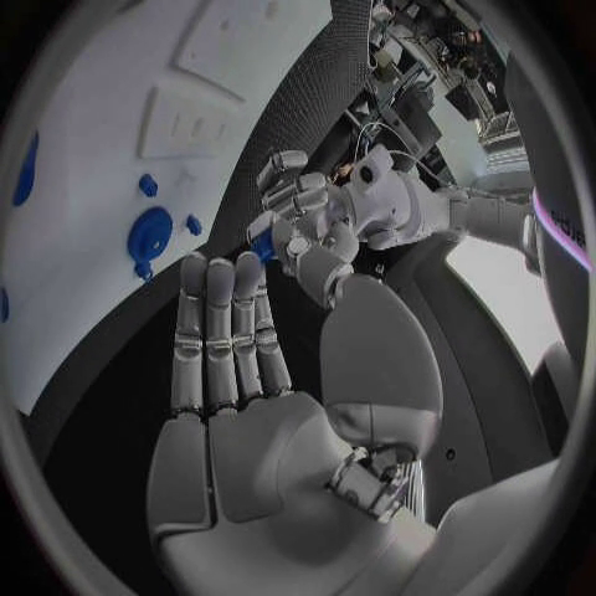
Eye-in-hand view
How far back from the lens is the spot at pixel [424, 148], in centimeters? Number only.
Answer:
73.5
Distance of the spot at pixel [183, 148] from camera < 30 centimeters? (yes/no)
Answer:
Yes.
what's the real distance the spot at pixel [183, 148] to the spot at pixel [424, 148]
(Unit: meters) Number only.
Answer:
1.334
